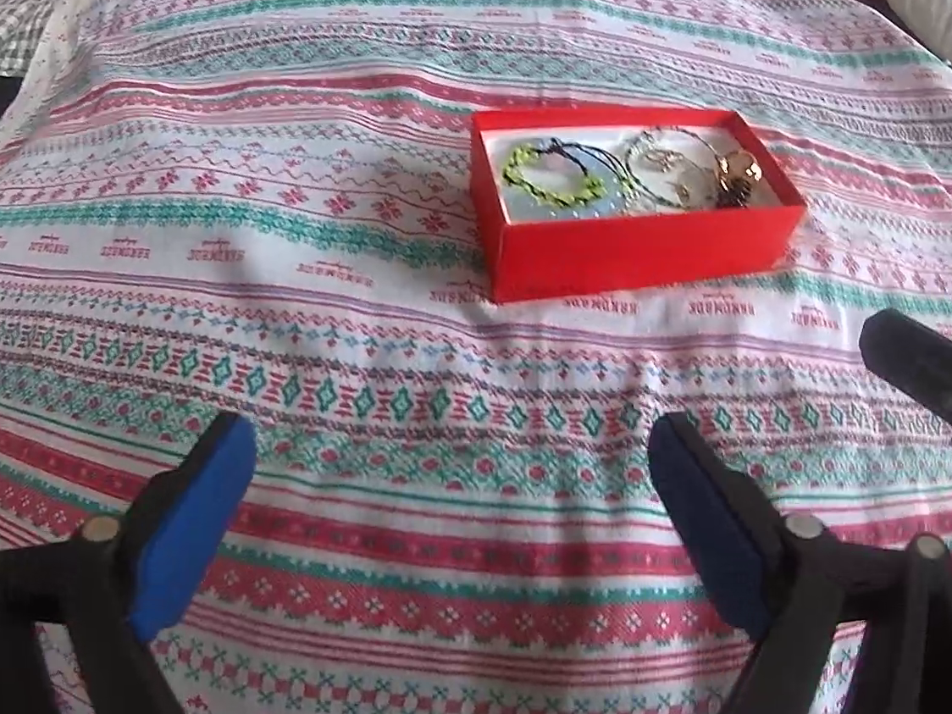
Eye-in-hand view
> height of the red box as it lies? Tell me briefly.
It's 41 millimetres tall.
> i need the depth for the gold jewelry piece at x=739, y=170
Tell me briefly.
I'd estimate 260 millimetres.
